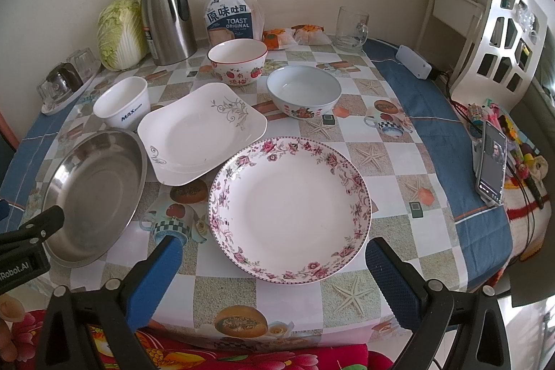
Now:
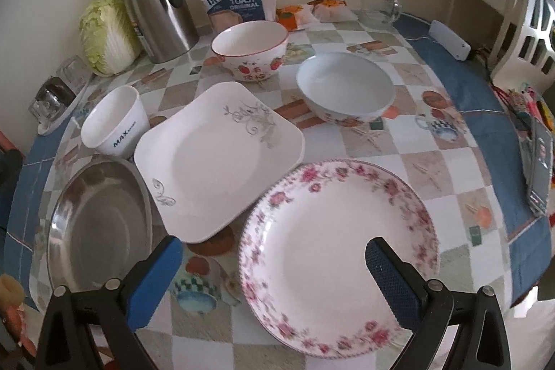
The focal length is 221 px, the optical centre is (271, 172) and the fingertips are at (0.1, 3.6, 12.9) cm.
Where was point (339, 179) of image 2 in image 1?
[291, 153]
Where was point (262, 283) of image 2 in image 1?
[225, 221]
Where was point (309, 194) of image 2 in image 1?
[267, 162]
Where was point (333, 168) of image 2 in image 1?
[287, 143]
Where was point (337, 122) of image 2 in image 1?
[293, 113]
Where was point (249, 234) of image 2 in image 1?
[219, 181]
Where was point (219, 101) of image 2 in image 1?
[208, 96]
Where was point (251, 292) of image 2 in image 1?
[215, 223]
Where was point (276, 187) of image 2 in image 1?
[243, 151]
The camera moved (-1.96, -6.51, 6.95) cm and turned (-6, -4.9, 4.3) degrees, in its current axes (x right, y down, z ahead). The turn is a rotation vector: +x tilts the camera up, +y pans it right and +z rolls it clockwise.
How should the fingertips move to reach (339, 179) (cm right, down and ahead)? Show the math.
Match in image 1: (291, 153)
Lens distortion: small
Without the rotation = (291, 153) rotated by (6, 4.9, -4.3) degrees = (308, 127)
Disparity in y = 127 - 179 = -52 px
Pixels from centre = 127 - 172 = -45 px
Depth = (focal length * move down - pixels from centre * move ahead) / disparity = (221 * (-6.51) - (-45) * 6.95) / (-52) = (-1438.71 - (-312.75)) / (-52) = -1125.96 / (-52) = 21.7 cm
Right of the camera = (x - centre x) * depth / focal length = (339 - 271) * 21.7 / 221 = 6.7 cm
Down from the camera = (y - centre y) * depth / focal length = (179 - 172) * 21.7 / 221 = 0.7 cm
From the fingertips = (right, down, depth) - fingertips = (6.7, 0.7, 21.7) - (0.1, 3.6, 12.9) = (6.6, -2.9, 8.8) cm
Between the fingers? no
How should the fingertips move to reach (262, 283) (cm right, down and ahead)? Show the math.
Match in image 1: (225, 221)
Lens distortion: too large to triangulate
Estimated depth ~ 17.5 cm
Right of the camera ~ -0.8 cm
Down from the camera ~ 9.6 cm
From the fingertips = (right, down, depth) - fingertips = (-0.8, 9.6, 17.5) - (0.1, 3.6, 12.9) = (-0.9, 6.0, 4.6) cm
Between the fingers? no
